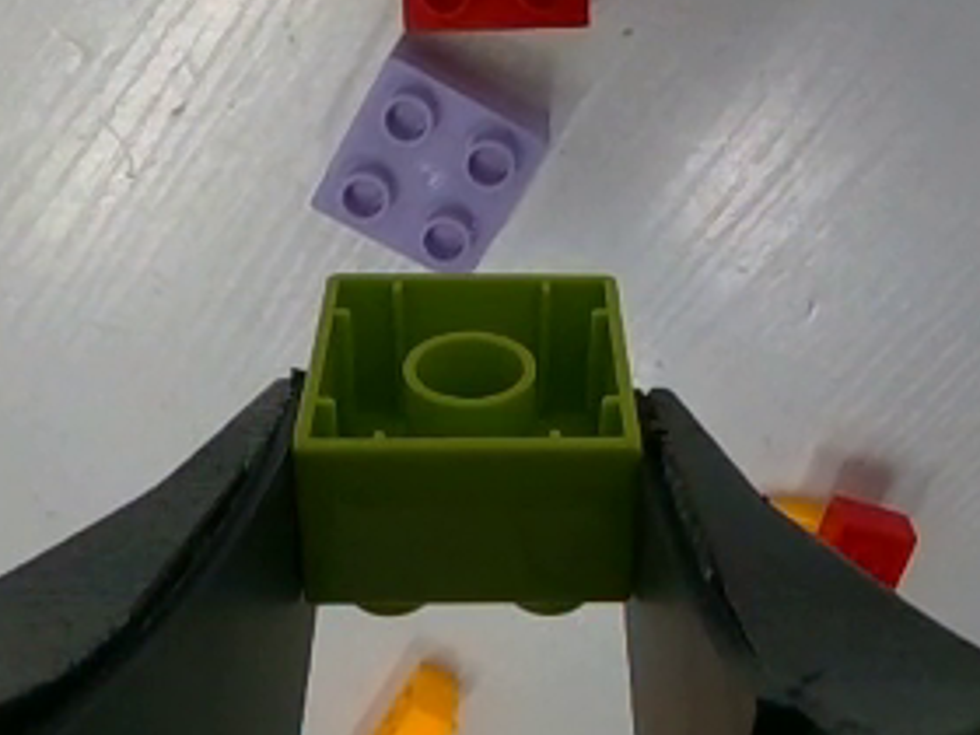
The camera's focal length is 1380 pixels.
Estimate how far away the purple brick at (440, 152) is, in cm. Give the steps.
True span ≈ 3.3 cm
Edges: (389, 248), (475, 88)
Apparent span = √((475 - 389)² + (248 - 88)²) = 182 px
Distance = focal length × true span / apparent span = 1380 × 3.3 / 182 = 25.0 cm
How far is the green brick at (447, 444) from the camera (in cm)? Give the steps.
True span ≈ 3.1 cm
Edges: (295, 444), (638, 444)
Apparent span = 638 - 295 = 343 px
Distance = focal length × true span / apparent span = 1380 × 3.1 / 343 = 12.5 cm
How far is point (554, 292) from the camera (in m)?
0.146
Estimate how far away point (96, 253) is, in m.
0.265
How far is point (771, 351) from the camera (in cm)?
26.9
